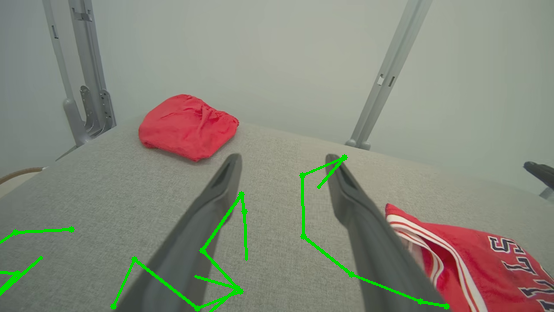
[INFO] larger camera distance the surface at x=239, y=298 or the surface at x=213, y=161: the surface at x=213, y=161
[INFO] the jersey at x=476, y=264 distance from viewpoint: 234 millimeters
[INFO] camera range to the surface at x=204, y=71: 680 millimeters
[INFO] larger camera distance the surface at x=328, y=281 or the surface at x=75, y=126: the surface at x=75, y=126
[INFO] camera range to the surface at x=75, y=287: 170 millimeters
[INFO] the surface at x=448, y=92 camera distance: 693 millimeters
